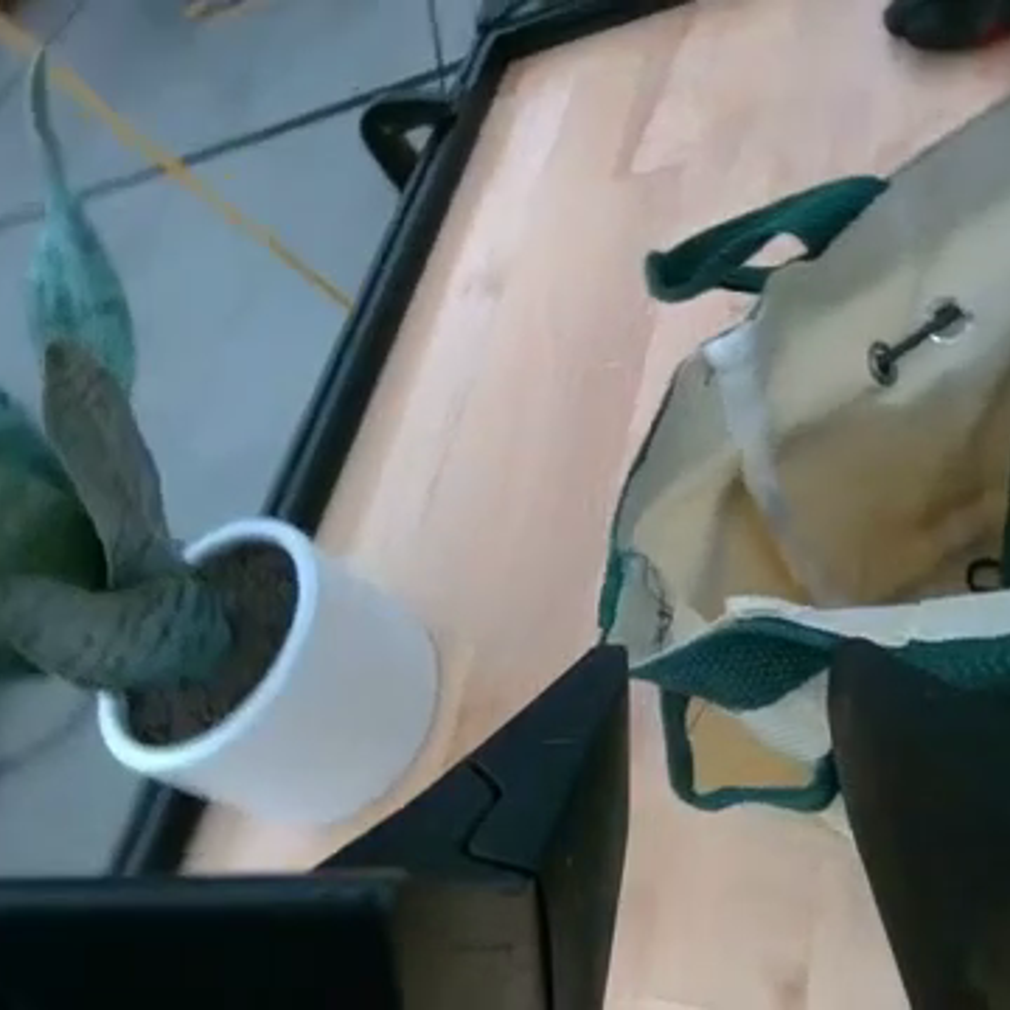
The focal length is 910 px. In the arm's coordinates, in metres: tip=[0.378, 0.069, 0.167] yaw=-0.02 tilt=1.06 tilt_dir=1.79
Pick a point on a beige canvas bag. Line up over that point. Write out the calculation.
Beige canvas bag: at (887, 464)
Where the gripper would land: (936, 966)
Gap right in the image ≈ 0.020 m (as if seen from straight overhead; perspective puts the point's pixel left of the landing spot)
Gap up in the image ≈ 0.092 m
Image right, in the arm's axes = (cos(yaw), sin(yaw)) = (cos(-0.02), sin(-0.02)) = (1.000, -0.020)
Image up, in the arm's axes = (-sin(yaw), cos(yaw)) = (0.020, 1.000)
Move = gap right · image right + gap up · image up = 0.020 · (1.000, -0.020) + 0.092 · (0.020, 1.000) = (0.022, 0.092) m
Goal = tip + move = (0.378, 0.069) + (0.022, 0.092) = (0.400, 0.161) m
Length of the move = √(0.022² + 0.092²) = 0.095 m
Already lined up (within 0.02 m)? 0.095 ≥ 0.02, so no
